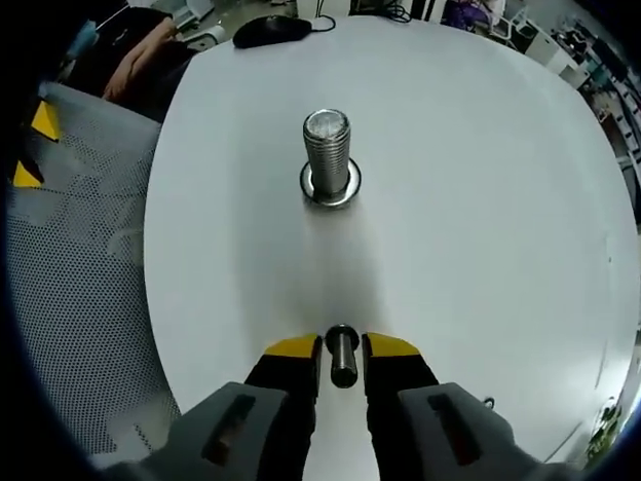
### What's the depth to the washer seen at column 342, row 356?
~8.2 centimeters.

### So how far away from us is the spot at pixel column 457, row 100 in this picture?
~15.3 centimeters.

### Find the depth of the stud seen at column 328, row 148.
~8.2 centimeters.

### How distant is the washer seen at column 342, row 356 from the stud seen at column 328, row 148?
~8.6 centimeters.

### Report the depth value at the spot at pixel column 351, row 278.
~13.0 centimeters.

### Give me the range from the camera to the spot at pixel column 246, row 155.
~15.4 centimeters.

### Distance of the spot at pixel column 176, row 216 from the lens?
~15.0 centimeters.

